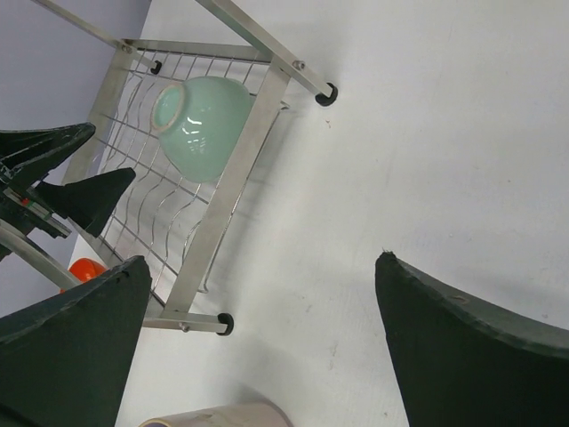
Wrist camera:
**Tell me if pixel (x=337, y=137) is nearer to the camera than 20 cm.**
No.

